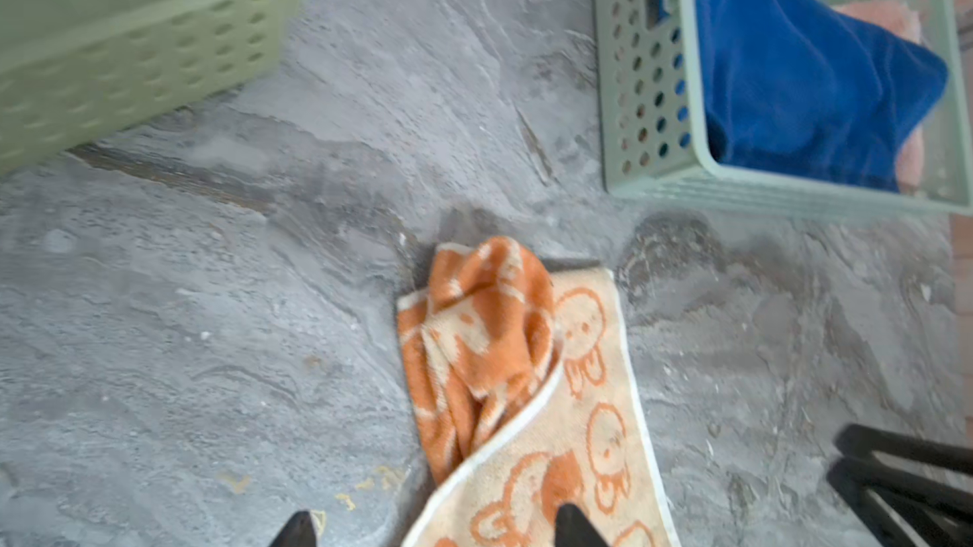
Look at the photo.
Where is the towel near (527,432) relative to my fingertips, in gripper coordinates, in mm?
right: 51, down: 85, forward: 113
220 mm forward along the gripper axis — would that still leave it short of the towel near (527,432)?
no
